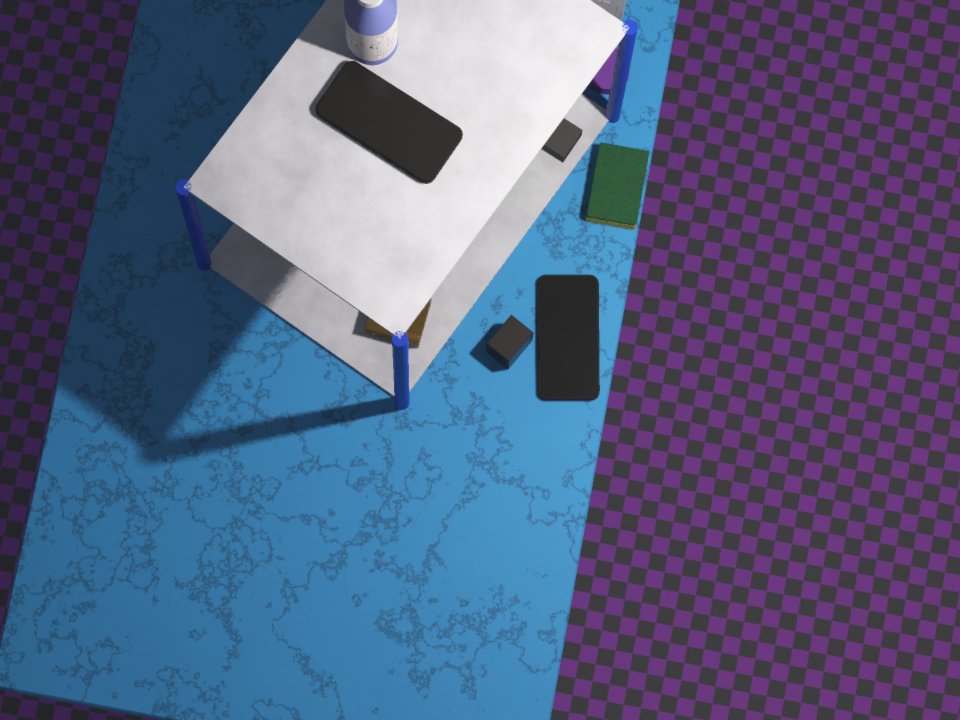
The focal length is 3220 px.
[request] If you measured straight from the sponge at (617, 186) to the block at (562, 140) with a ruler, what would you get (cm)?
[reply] 8
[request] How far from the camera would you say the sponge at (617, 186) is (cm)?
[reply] 368
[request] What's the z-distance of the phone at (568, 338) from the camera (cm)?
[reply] 366
